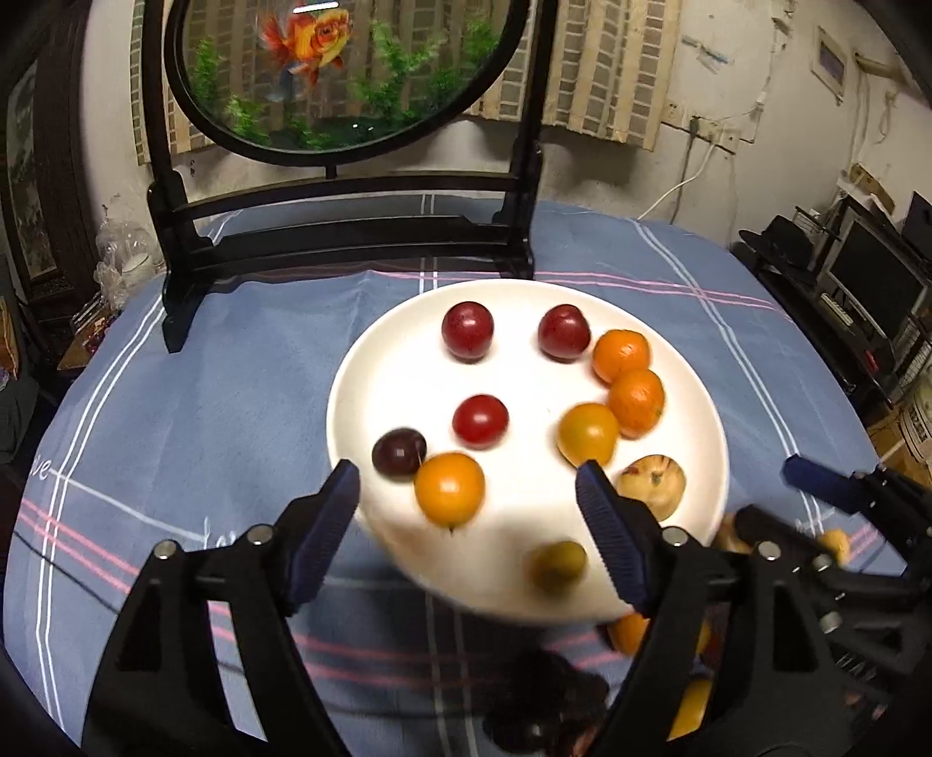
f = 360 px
Query: Which would be the incorrect pick if the instruction was 'take the one on the right in this view', the dark plum or the small olive-green fruit at <558, 563>?
Result: The dark plum.
Query: Drawing a vertical line through the dark plum, how many of the yellow-orange tomato at <587, 434> and the dark plum lie strictly to its right in the picture: none or one?
Result: One.
